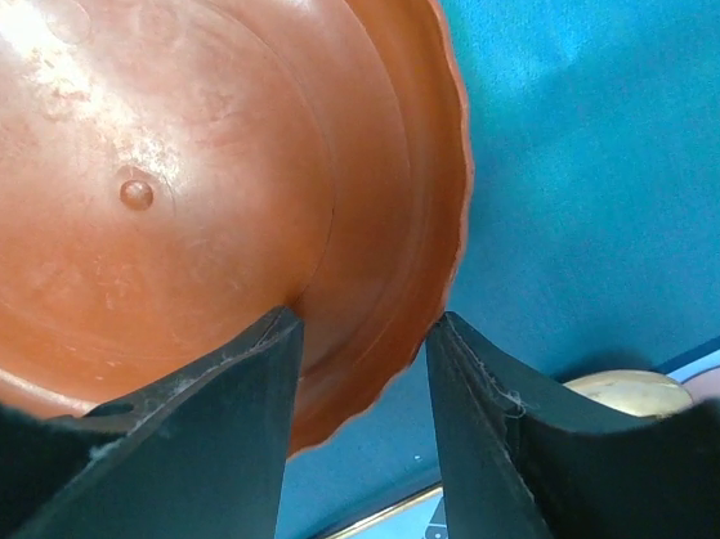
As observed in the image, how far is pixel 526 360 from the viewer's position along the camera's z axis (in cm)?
17.1

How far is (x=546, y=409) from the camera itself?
7.5 cm

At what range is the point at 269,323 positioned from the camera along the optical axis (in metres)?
0.127

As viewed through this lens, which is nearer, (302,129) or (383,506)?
(302,129)

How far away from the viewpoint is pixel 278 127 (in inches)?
5.11

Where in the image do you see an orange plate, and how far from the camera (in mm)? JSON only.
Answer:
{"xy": [155, 169], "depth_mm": 132}

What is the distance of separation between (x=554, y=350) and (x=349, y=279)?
7.6cm

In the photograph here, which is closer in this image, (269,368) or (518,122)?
(269,368)

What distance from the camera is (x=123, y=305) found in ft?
0.488

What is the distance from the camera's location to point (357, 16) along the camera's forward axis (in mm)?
118

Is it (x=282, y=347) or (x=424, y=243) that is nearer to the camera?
(x=282, y=347)

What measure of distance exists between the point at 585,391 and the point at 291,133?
0.124 metres

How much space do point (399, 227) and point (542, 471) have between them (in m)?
0.093

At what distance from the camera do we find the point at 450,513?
11.4 cm

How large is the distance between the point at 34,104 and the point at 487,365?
0.122 meters

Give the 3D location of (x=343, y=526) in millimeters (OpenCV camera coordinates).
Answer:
(-6, 100, 199)

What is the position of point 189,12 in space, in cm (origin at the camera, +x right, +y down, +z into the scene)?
(-4.0, -6.0, 11.7)

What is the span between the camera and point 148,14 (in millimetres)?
116
